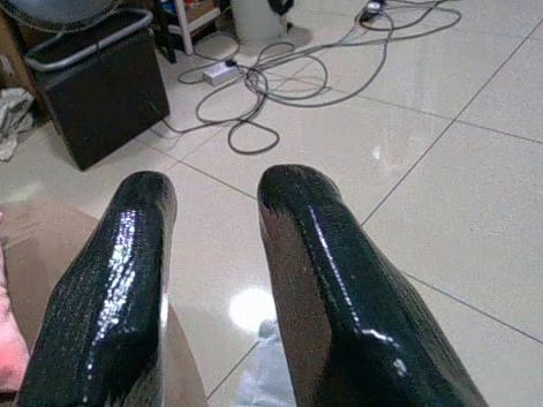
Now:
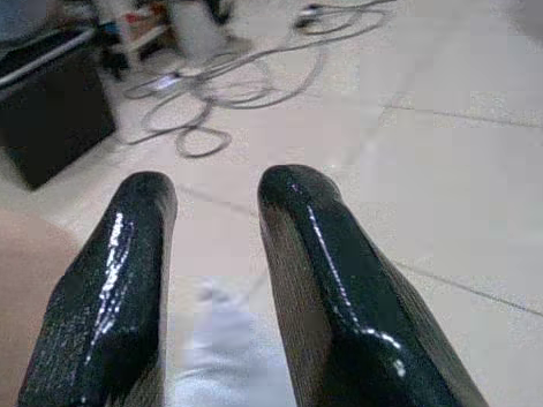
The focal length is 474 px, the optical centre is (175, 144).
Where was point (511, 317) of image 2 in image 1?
out of view
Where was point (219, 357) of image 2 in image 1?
[274, 399]
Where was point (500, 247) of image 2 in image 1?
out of view
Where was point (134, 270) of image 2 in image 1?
on the gripper
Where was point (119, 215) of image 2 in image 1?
on the gripper
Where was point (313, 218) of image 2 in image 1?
on the gripper
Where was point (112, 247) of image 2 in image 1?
on the gripper
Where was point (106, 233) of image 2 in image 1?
on the gripper
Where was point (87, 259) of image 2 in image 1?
on the gripper
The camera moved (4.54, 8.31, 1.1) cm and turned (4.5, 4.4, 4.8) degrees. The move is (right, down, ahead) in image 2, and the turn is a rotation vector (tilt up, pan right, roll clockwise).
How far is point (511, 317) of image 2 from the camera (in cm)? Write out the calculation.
Match in image 1: out of view, so can't triangulate
Depth ≈ 76.6 cm
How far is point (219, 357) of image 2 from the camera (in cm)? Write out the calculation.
Match in image 1: (274, 399)
Lens distortion: small
With the camera's turn undone = (274, 399) rotated by (-4.5, -4.4, -4.8) degrees = (263, 437)
Shift in y = 437 − 357 = 80 px
Pixels from centre = 437 − 144 = 293 px
Depth = (focal length × move down − pixels from centre × move ahead) ÷ shift = (474 × 8.31 − 293 × 1.1) ÷ 80 = (3938.94 − 322.3) ÷ 80 = 3616.64 ÷ 80 = 45.2 cm
